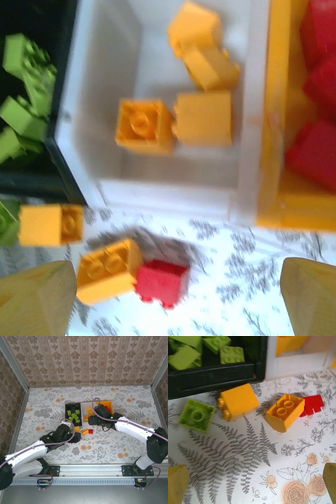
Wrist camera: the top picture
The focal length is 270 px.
**Which way should I jog the tool to line it up with the orange bin located at column 274, row 105, left or right?**
Right.

**In image space from the wrist cam, does the gripper go up or down toward the orange bin located at column 274, row 105?**
Up.

**gripper axis vs the white bin located at column 166, row 189: inside 4 centimetres? Yes or no?**
Yes.

**how much further forward from the gripper tips to the white bin located at column 166, row 189
Report lengths in centimeters. Round it. Spell it out.**
Nine centimetres.

**How far away along the pointing direction is the orange bin located at column 274, row 105 from the gripper fingertips (centimeters)? Round it. Spell it out.**
Seven centimetres.

